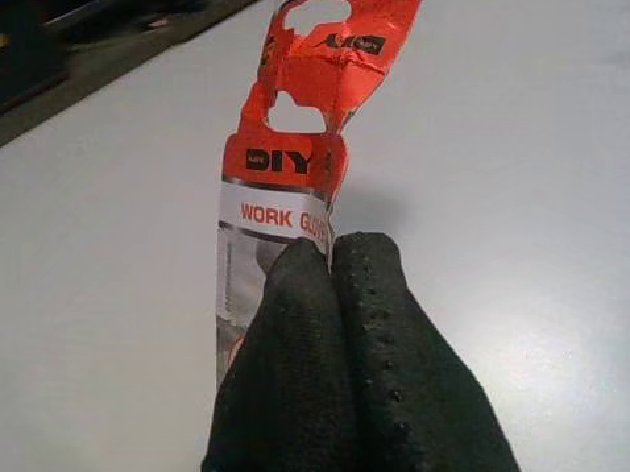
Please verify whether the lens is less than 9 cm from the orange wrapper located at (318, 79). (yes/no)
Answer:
no
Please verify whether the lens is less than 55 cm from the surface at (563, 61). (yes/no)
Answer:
yes
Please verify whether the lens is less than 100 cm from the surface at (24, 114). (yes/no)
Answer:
yes
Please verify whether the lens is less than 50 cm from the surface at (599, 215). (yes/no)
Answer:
yes
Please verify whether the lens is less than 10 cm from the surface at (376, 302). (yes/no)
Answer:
yes
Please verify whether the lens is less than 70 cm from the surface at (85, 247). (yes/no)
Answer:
yes
